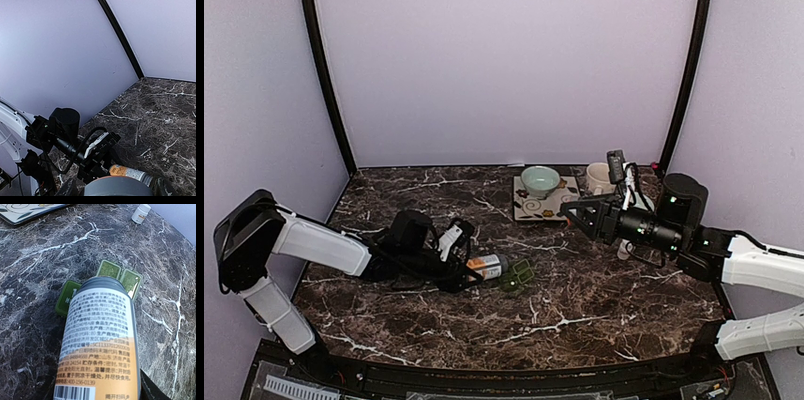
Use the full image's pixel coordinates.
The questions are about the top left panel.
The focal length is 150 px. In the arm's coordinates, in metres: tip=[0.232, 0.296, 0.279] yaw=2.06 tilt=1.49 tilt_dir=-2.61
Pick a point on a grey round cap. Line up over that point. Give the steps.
Grey round cap: pixel (115, 194)
Going straight down, the gripper lands at: (117, 186)
Gap right in the image ≈ 0.007 m
Gap up in the image ≈ -0.015 m
Image right, in the arm's axes = (cos(yaw), sin(yaw)) = (cos(2.06), sin(2.06)) = (-0.470, 0.883)
Image up, in the arm's axes = (-sin(yaw), cos(yaw)) = (-0.883, -0.470)
Move = gap right × image right + gap up × image up = 0.007 × (-0.470, 0.883) + (-0.015) × (-0.883, -0.470) = (0.010, 0.013) m
New position = tip + move = (0.232, 0.296) + (0.010, 0.013) = (0.242, 0.309) m
Distance to move = √(0.010² + 0.013²) = 0.016 m
Lined up to begin with (within 0.02 m)? 0.016 < 0.02, so yes
